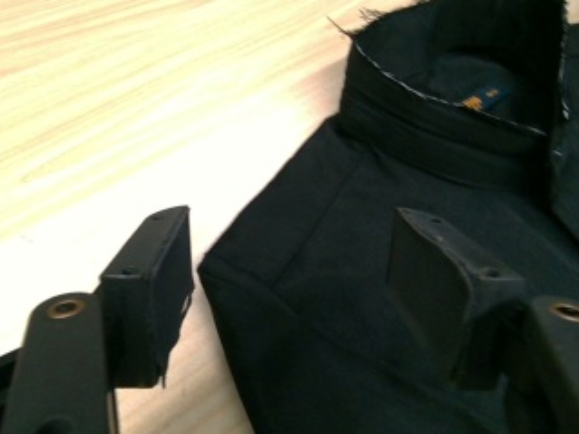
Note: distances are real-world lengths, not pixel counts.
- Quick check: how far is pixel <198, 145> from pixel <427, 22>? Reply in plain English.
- Going straight from pixel <198, 145> to pixel <427, 22> covers 13.5 centimetres.
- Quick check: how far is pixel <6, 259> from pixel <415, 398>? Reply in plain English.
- Going straight from pixel <6, 259> to pixel <415, 398> covers 15.3 centimetres.
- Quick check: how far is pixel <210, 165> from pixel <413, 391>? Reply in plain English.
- Going straight from pixel <210, 165> to pixel <413, 391> covers 11.6 centimetres.
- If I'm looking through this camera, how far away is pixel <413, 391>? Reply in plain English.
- The z-distance from the camera to pixel <413, 391> is 13.6 centimetres.
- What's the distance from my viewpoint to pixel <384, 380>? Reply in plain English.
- The depth of pixel <384, 380> is 13.6 centimetres.
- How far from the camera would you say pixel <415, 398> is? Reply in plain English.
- The camera sees pixel <415, 398> at a depth of 13.5 centimetres.
